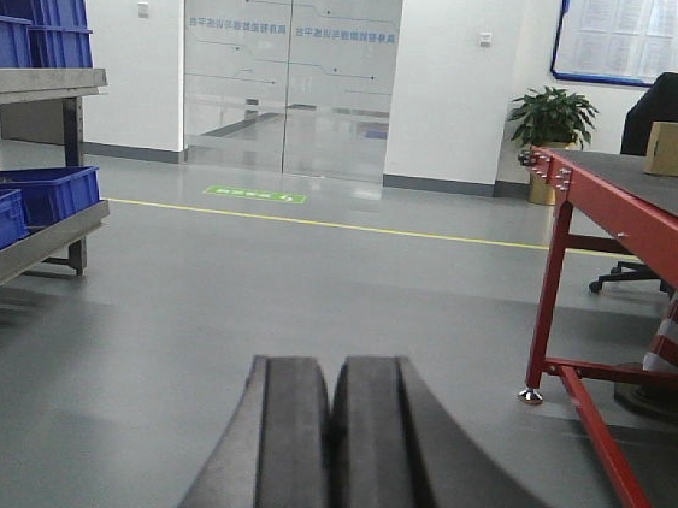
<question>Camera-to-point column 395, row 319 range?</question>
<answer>Maybe 2.48 meters.</answer>
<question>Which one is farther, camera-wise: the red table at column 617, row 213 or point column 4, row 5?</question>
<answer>Point column 4, row 5, by depth.</answer>
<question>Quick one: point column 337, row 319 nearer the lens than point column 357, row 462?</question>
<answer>no</answer>
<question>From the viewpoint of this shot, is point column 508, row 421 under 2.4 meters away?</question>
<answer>yes</answer>
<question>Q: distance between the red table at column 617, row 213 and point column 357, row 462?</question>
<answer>Somewhere around 1.19 meters.</answer>
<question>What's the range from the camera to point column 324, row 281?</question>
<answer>2.83 meters.</answer>
